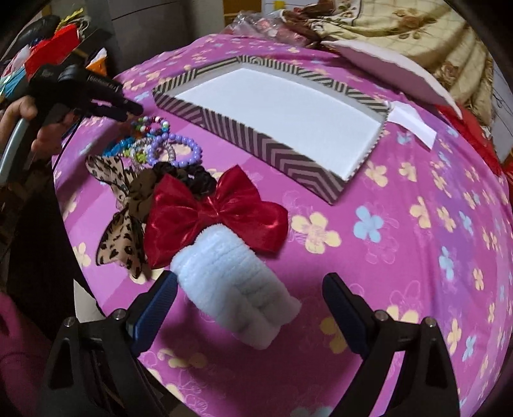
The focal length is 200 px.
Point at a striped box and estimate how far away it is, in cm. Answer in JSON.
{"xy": [256, 141], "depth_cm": 18.3}
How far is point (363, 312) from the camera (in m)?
0.069
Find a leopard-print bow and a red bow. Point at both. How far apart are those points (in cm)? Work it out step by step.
Leopard-print bow: at (118, 237), depth ≈ 13.0 cm
Red bow: at (221, 211), depth ≈ 14.6 cm
Difference in the image plane ≈ 8.4 cm
Depth difference = 14.6 − 13.0 = 1.6 cm
Straight-line distance = √(difference in the image plane² + depth difference²) = √(8.4² + 1.6²) = 8.6 cm
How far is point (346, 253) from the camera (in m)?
0.152
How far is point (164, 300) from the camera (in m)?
0.093
